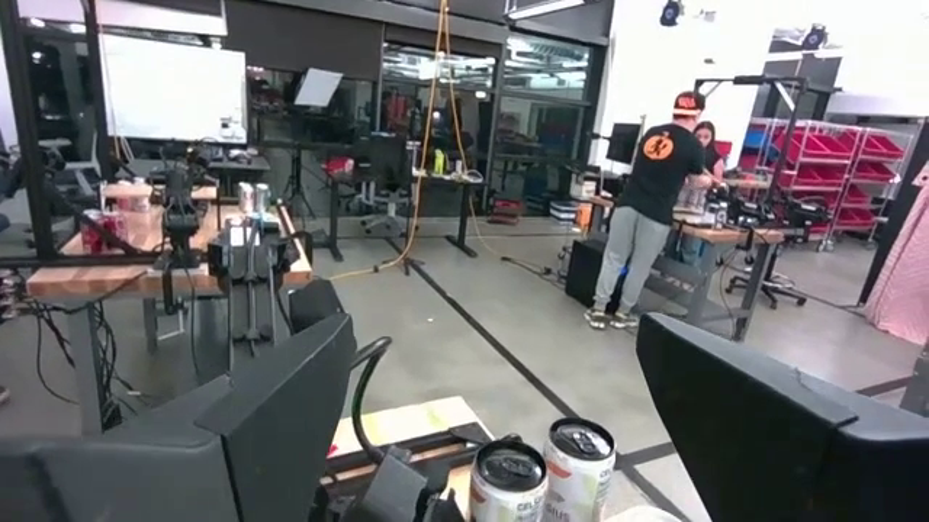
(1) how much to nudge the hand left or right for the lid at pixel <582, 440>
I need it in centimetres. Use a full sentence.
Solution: The arm's lateral step to align the jaws with the lid at pixel <582, 440> is 8.8 cm to the right.
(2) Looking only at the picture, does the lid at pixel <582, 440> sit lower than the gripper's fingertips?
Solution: Yes.
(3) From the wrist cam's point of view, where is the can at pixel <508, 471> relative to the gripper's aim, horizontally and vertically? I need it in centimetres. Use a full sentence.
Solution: The in-plane displacement between the gripper axis and the can at pixel <508, 471> amounts to 2.3 cm to the right and 21.1 cm down.
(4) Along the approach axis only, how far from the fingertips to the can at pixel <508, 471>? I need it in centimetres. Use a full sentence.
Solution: In the gripper's forward direction, the gap from the tips to the can at pixel <508, 471> measures 17.1 cm.
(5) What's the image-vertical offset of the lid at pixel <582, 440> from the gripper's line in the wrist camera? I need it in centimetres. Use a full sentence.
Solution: In the gripper's own frame, the lid at pixel <582, 440>'s up/down displacement from the approach line is 22.0 cm down.
